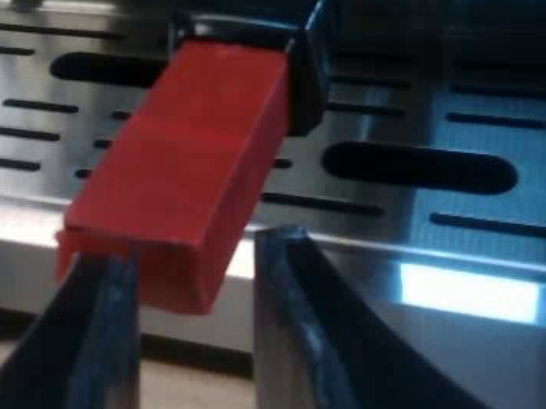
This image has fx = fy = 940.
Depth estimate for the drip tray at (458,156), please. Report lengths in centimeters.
28.5 centimeters.
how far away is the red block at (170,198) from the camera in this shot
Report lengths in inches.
5.1 inches.
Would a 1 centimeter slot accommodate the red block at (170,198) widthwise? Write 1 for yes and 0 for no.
0
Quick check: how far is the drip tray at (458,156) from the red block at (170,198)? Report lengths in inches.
7.0 inches.
